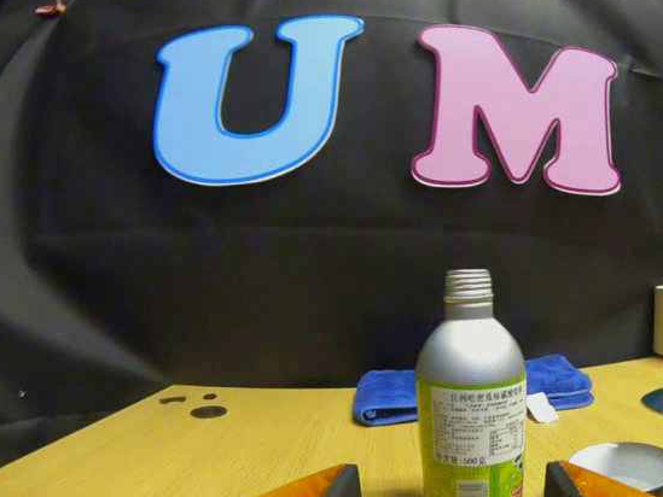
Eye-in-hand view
The real-world distance between the spot at pixel [615, 316] and the spot at pixel [191, 123] is approximately 33.0 in.
The range from the camera to the spot at pixel [545, 74] is 21.0 in.
The spot at pixel [509, 111] and the spot at pixel [221, 123] sit about 18.1 in from each other.
